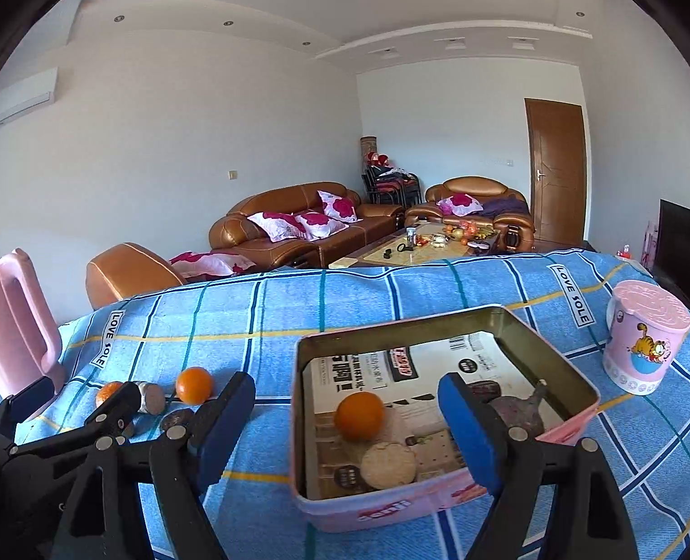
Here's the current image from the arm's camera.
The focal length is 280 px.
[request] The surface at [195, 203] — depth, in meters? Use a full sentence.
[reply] The surface at [195, 203] lies at roughly 2.204 m from the camera.
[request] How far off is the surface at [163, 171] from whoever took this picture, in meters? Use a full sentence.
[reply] From where the picture was taken, the surface at [163, 171] is about 1.880 m away.
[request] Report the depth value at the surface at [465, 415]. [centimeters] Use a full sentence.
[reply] The surface at [465, 415] lies at roughly 7.9 cm from the camera.
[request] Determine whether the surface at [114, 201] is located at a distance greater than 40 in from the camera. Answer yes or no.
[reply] Yes.
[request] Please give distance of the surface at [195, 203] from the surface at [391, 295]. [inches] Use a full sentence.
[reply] The estimated distance from the surface at [391, 295] to the surface at [195, 203] is 97.5 in.
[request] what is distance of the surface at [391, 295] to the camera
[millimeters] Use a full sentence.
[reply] The distance from the camera to the surface at [391, 295] is 296 mm.
